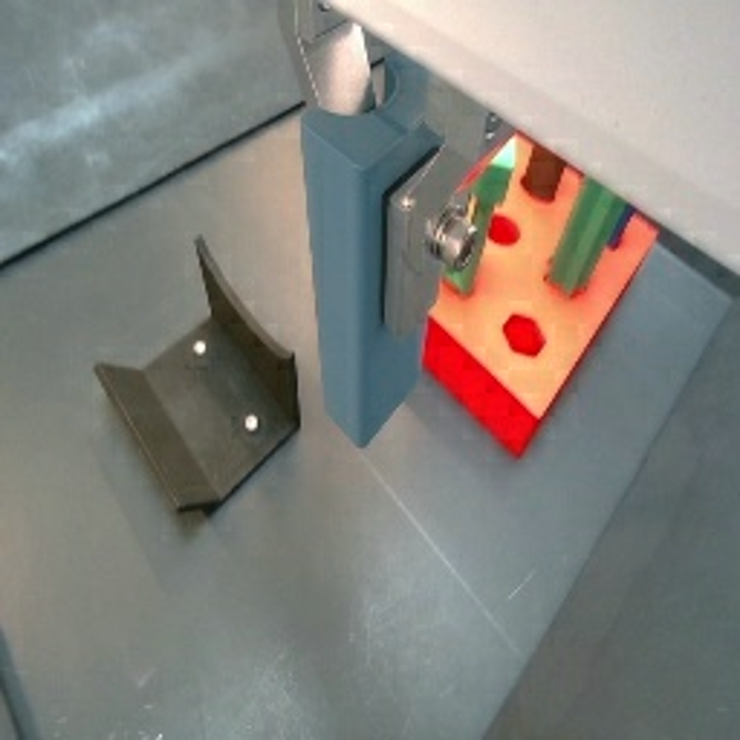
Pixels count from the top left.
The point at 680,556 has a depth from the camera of 0.290 meters.
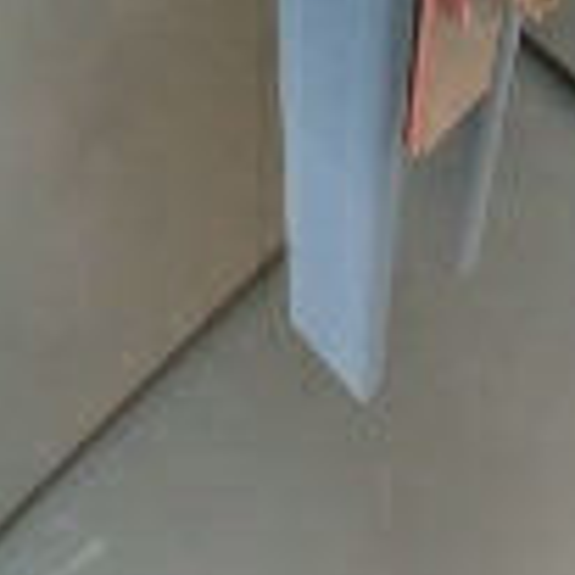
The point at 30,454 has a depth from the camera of 0.352 meters.
